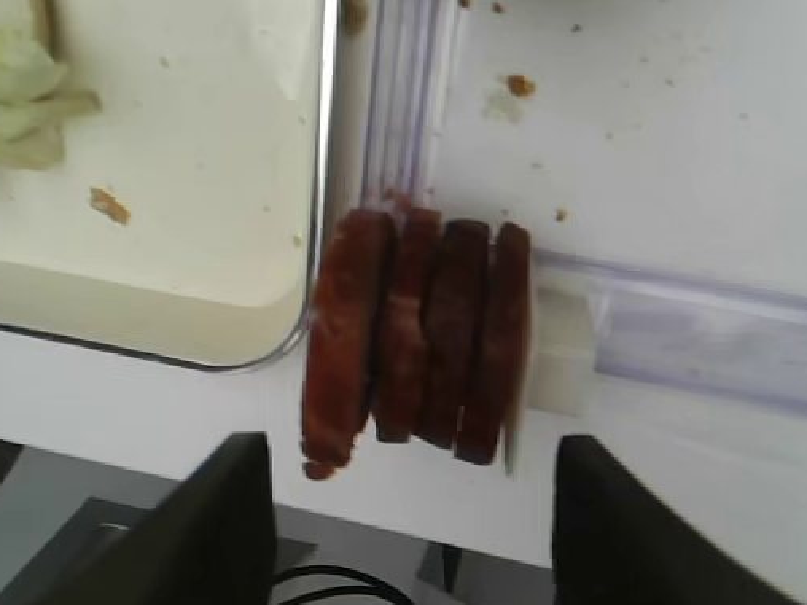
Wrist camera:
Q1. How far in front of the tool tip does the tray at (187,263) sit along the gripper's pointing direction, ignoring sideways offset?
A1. about 126 mm

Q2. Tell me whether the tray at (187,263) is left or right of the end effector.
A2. left

